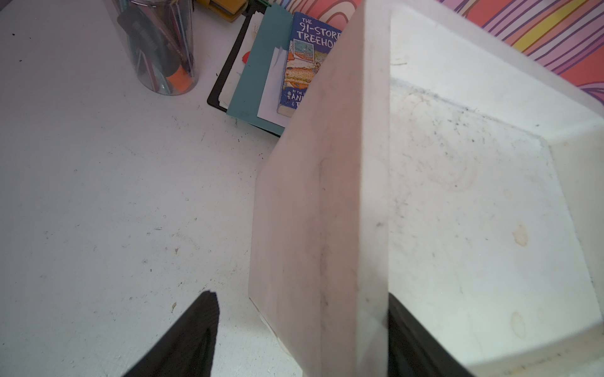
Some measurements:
Is the camera more than 30 centimeters away from the blue book seen at <303, 65>?
Yes
Say the depth of the spot at <344, 59>.
Somewhere near 10.2 centimeters.
Tell me: the spot at <153, 351> or the spot at <103, 56>, which is nearer the camera?
The spot at <153, 351> is closer.
How far back from the lens is the spot at <181, 183>?
About 29.7 centimeters.
I'd like to know the distance between the blue book seen at <303, 65> and the spot at <103, 56>.
29.3 centimeters
